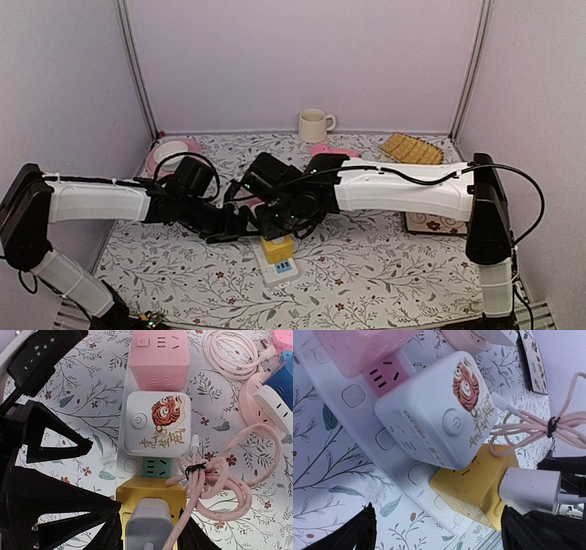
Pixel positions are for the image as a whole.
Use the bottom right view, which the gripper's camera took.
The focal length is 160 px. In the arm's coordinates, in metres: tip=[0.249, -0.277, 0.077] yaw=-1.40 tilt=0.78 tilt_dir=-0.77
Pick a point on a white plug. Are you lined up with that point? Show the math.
White plug: pixel (528, 488)
Going straight down, the gripper lands at: (394, 487)
Offset right in the image ≈ 0.047 m
Offset up in the image ≈ 0.017 m
Image right, in the arm's axes = (cos(yaw), sin(yaw)) = (cos(-1.40), sin(-1.40)) = (0.170, -0.985)
Image up, in the arm's axes = (-sin(yaw), cos(yaw)) = (0.985, 0.170)
Move = offset right * image right + offset up * image up = 0.047 * (0.170, -0.985) + 0.017 * (0.985, 0.170) = (0.025, -0.043) m
New position = tip + move = (0.249, -0.277) + (0.025, -0.043) = (0.274, -0.320) m
Length of the move = sqrt(0.025^2 + (-0.043)^2) = 0.050 m
Lined up (within 0.02 m)? 0.050 >= 0.02, so no
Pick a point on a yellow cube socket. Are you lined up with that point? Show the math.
Yellow cube socket: pixel (469, 486)
Going straight down, the gripper lands at: (394, 487)
Offset right in the image ≈ 0.032 m
Offset up in the image ≈ 0.014 m
Image right, in the arm's axes = (cos(yaw), sin(yaw)) = (cos(-1.40), sin(-1.40)) = (0.170, -0.985)
Image up, in the arm's axes = (-sin(yaw), cos(yaw)) = (0.985, 0.170)
Move = offset right * image right + offset up * image up = 0.032 * (0.170, -0.985) + 0.014 * (0.985, 0.170) = (0.019, -0.029) m
New position = tip + move = (0.249, -0.277) + (0.019, -0.029) = (0.268, -0.306) m
Length of the move = sqrt(0.019^2 + (-0.029)^2) = 0.035 m
Lined up (within 0.02 m)? 0.035 >= 0.02, so no
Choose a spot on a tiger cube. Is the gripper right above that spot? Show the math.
Tiger cube: pixel (435, 408)
Going straight down, the gripper lands at: (394, 487)
Offset right in the image ≈ -0.014 m (measured parallel to the ground, though from here the point appears right of the landing spot)
Offset up in the image ≈ 0.066 m
Image right, in the arm's axes = (cos(yaw), sin(yaw)) = (cos(-1.40), sin(-1.40)) = (0.170, -0.985)
Image up, in the arm's axes = (-sin(yaw), cos(yaw)) = (0.985, 0.170)
Move = offset right * image right + offset up * image up = -0.014 * (0.170, -0.985) + 0.066 * (0.985, 0.170) = (0.063, 0.025) m
New position = tip + move = (0.249, -0.277) + (0.063, 0.025) = (0.312, -0.252) m
Length of the move = sqrt(0.063^2 + 0.025^2) = 0.068 m
Lined up (within 0.02 m)? 0.068 >= 0.02, so no
